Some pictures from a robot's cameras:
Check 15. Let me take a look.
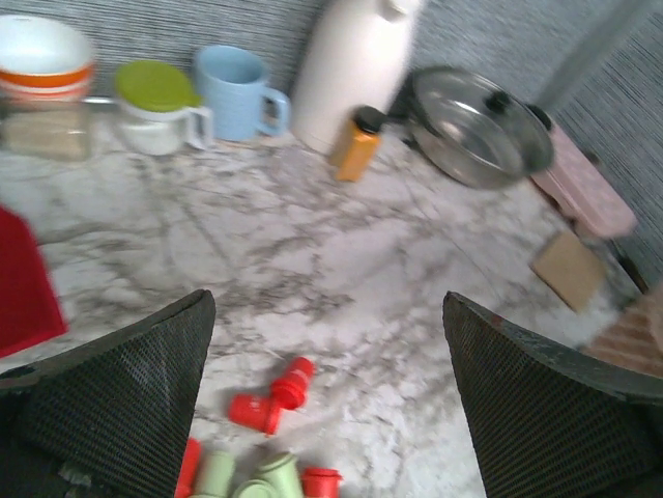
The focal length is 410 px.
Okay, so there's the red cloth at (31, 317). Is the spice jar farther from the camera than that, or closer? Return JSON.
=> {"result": "farther"}
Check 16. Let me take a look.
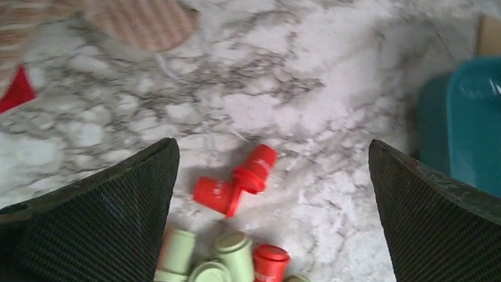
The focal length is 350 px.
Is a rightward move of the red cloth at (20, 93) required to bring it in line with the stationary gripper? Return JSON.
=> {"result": true}
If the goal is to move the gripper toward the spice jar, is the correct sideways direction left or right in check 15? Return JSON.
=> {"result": "right"}
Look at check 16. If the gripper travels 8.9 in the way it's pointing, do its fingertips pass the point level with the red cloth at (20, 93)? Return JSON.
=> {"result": true}
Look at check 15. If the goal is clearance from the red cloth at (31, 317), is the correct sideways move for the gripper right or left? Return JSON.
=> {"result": "right"}
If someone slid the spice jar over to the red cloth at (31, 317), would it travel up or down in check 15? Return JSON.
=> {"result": "down"}
